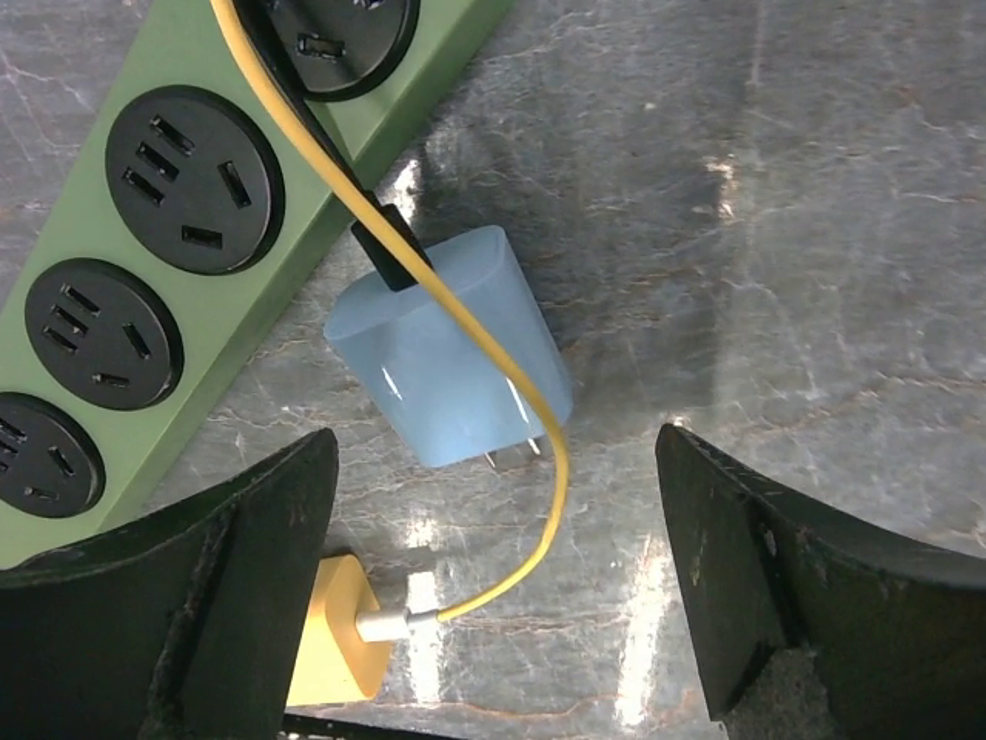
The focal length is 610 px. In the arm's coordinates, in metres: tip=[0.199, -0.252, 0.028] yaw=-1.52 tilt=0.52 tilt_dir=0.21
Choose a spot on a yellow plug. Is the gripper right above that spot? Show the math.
Yellow plug: pixel (341, 669)
Spot straight below the gripper: (502, 415)
Error right in the image ≈ -0.046 m
Error up in the image ≈ -0.075 m
Image right, in the arm's axes = (cos(yaw), sin(yaw)) = (cos(-1.52), sin(-1.52)) = (0.051, -0.999)
Image up, in the arm's axes = (-sin(yaw), cos(yaw)) = (0.999, 0.051)
Move = error right * image right + error up * image up = -0.046 * (0.051, -0.999) + (-0.075) * (0.999, 0.051) = (-0.077, 0.042) m
Target = tip + move = (0.199, -0.252) + (-0.077, 0.042) = (0.122, -0.210) m
Distance to move = sqrt((-0.077)^2 + 0.042^2) = 0.088 m
Lined up (within 0.02 m)? 0.088 >= 0.02, so no
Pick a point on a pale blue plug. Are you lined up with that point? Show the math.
Pale blue plug: pixel (450, 404)
Spot straight below the gripper: (502, 415)
Error right in the image ≈ -0.008 m
Error up in the image ≈ 0.017 m
Image right, in the arm's axes = (cos(yaw), sin(yaw)) = (cos(-1.52), sin(-1.52)) = (0.051, -0.999)
Image up, in the arm's axes = (-sin(yaw), cos(yaw)) = (0.999, 0.051)
Move = error right * image right + error up * image up = -0.008 * (0.051, -0.999) + 0.017 * (0.999, 0.051) = (0.017, 0.009) m
Target = tip + move = (0.199, -0.252) + (0.017, 0.009) = (0.216, -0.243) m
Distance to move = sqrt(0.017^2 + 0.009^2) = 0.019 m
Lined up (within 0.02 m)? 0.019 < 0.02, so yes
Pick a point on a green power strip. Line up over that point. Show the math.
Green power strip: pixel (224, 315)
Spot straight below the gripper: (502, 415)
Error right in the image ≈ -0.058 m
Error up in the image ≈ 0.035 m
Image right, in the arm's axes = (cos(yaw), sin(yaw)) = (cos(-1.52), sin(-1.52)) = (0.051, -0.999)
Image up, in the arm's axes = (-sin(yaw), cos(yaw)) = (0.999, 0.051)
Move = error right * image right + error up * image up = -0.058 * (0.051, -0.999) + 0.035 * (0.999, 0.051) = (0.032, 0.060) m
Target = tip + move = (0.199, -0.252) + (0.032, 0.060) = (0.231, -0.192) m
Distance to move = sqrt(0.032^2 + 0.060^2) = 0.068 m
Lined up before the move (within 0.02 m)? 0.068 >= 0.02, so no
